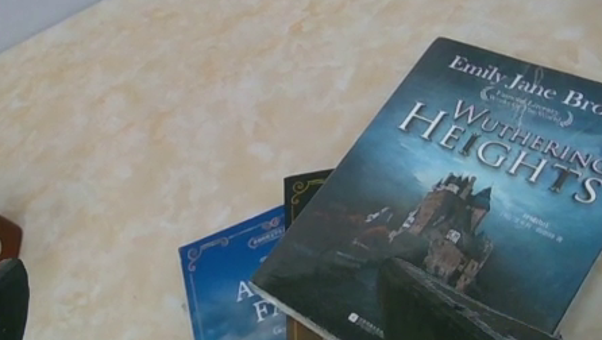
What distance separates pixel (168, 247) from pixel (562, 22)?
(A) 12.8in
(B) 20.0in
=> (A)
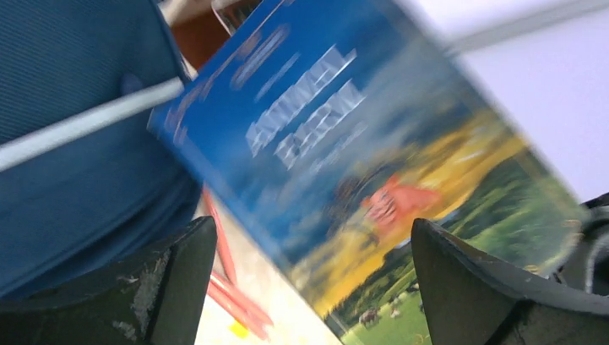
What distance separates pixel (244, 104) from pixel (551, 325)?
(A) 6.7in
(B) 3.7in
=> (A)
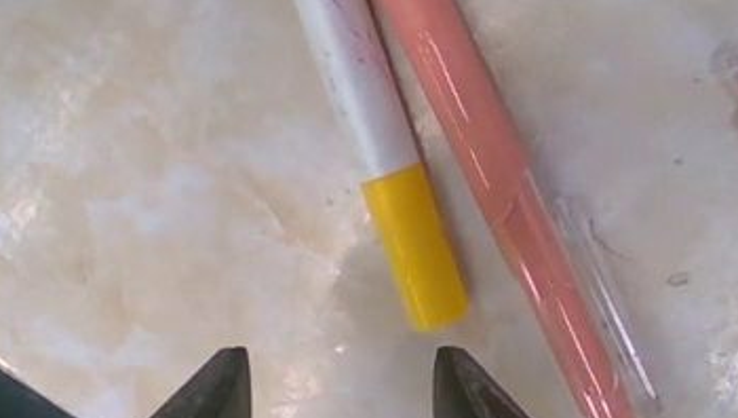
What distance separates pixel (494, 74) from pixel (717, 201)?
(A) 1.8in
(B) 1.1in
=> (A)
